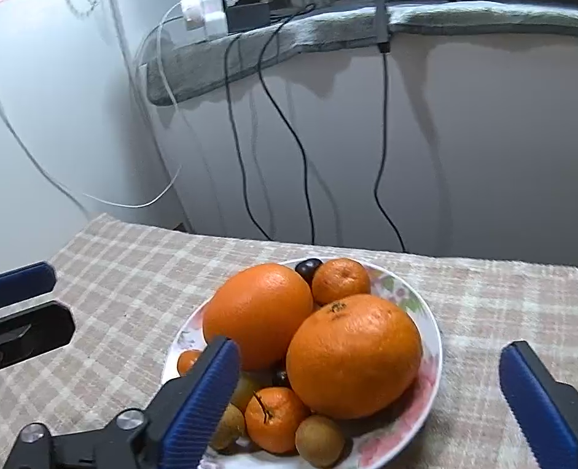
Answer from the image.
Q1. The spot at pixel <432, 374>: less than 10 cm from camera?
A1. no

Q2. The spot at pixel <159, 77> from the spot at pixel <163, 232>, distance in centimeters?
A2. Somewhere around 26.9 cm.

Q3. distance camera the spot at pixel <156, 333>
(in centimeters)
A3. Estimated at 31.4 cm.

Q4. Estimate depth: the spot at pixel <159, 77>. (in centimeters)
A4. About 55.1 cm.

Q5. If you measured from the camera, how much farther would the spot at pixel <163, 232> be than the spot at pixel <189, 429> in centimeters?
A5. The gap is 37.7 cm.

